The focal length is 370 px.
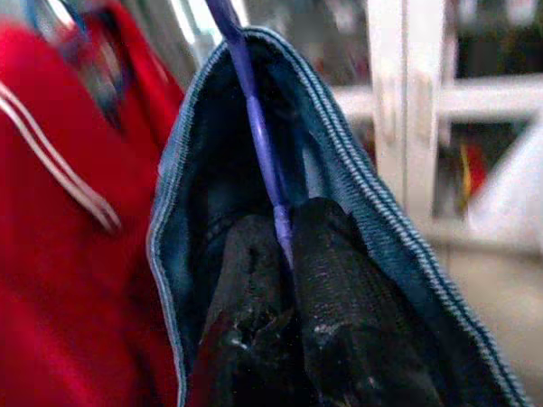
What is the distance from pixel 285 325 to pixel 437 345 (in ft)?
0.107

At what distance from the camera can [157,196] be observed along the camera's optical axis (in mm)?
120

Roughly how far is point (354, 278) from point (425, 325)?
0.85 inches

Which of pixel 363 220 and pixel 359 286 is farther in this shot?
pixel 363 220

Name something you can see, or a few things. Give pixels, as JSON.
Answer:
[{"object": "thin purple plastic hanger", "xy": [257, 130]}]

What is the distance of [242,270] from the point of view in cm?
7.0

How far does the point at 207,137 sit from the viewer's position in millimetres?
117

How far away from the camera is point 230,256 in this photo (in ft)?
0.252

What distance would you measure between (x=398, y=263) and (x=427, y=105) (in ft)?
2.503

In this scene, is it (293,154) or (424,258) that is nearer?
(424,258)

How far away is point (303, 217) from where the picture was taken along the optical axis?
0.083 m

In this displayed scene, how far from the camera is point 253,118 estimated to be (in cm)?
9.9

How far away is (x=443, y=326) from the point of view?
73 mm

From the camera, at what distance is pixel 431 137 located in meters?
0.791

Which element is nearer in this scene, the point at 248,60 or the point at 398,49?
the point at 248,60

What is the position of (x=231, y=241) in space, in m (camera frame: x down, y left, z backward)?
(0.009, 0.009, -0.083)

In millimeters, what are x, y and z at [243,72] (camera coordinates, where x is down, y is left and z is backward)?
(-35, 7, -96)

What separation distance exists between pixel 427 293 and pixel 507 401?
2.2 cm
